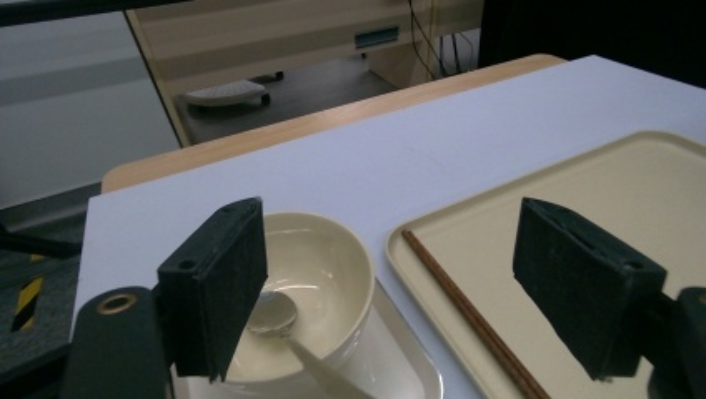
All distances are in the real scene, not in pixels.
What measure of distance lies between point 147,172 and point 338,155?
9.82 inches

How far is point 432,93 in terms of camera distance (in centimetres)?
59.7

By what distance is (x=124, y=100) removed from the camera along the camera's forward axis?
1.225 metres

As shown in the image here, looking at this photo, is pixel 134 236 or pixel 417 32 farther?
pixel 417 32

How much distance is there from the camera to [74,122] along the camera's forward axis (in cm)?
119.6

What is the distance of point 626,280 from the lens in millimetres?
65

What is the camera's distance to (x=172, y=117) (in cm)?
134.0

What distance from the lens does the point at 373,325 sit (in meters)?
0.257

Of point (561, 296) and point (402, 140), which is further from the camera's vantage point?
point (402, 140)

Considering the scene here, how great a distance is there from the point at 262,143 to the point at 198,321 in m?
0.457

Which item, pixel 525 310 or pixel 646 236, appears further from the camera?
pixel 646 236

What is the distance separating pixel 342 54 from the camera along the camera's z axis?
4.984ft

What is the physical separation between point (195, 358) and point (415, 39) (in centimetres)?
176.0

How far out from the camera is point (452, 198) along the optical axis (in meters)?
0.361

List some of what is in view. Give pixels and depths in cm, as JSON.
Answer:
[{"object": "bowl", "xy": [333, 268], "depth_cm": 25.6}]

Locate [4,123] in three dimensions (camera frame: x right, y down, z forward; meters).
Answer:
(-1.085, -0.236, 1.116)

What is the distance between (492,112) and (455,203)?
221 mm

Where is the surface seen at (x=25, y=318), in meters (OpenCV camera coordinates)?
(-0.935, 0.339, 1.024)
